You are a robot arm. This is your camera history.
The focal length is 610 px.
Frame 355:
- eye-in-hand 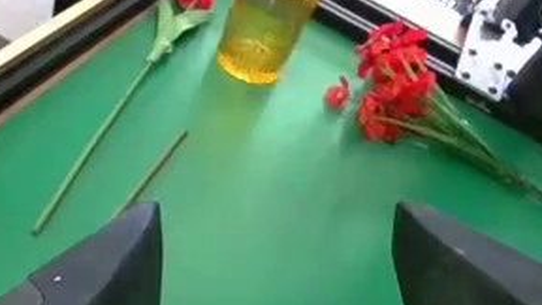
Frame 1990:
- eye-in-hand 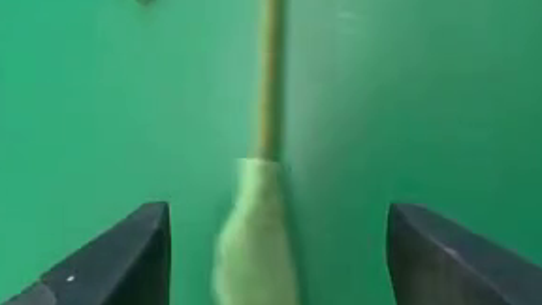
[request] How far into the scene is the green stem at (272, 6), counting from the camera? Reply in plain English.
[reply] I'd estimate 0.144 metres.
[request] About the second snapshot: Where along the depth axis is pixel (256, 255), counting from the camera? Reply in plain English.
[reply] Looks like 0.142 metres.
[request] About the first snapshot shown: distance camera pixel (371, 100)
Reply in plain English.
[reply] Maybe 0.531 metres.
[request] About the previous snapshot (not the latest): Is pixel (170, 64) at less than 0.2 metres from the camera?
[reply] no
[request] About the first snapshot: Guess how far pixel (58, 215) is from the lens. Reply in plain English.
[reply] Roughly 0.366 metres.
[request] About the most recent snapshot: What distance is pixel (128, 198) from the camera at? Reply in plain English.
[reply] Maybe 0.148 metres.
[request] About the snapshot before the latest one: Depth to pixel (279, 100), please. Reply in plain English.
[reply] 0.521 metres from the camera.
